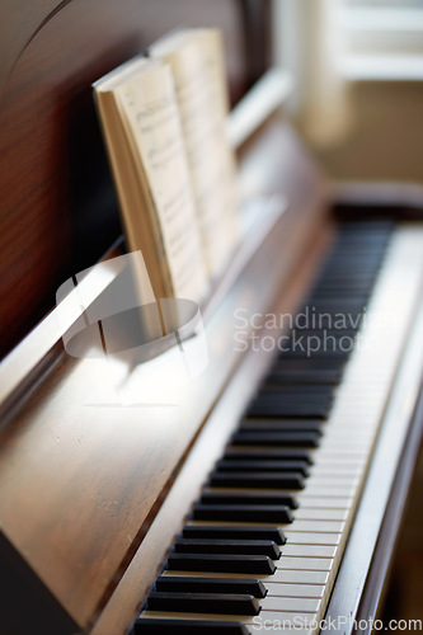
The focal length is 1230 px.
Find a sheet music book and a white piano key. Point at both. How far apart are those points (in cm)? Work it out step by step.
Sheet music book: pixel (173, 159), depth ≈ 112.8 cm
White piano key: pixel (314, 526), depth ≈ 104.7 cm
Gap in the image plane ≈ 34.6 cm
Depth gap = 112.8 - 104.7 = 8.1 cm
Straight-line distance = sqrt(gap in the image plane^2 + depth gap^2) = sqrt(34.6^2 + 8.1^2) = 35.5 cm
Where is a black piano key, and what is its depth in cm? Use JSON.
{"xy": [203, 602], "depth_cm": 95.1}
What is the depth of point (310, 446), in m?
1.16
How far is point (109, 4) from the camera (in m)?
1.15
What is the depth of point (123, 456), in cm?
100.0
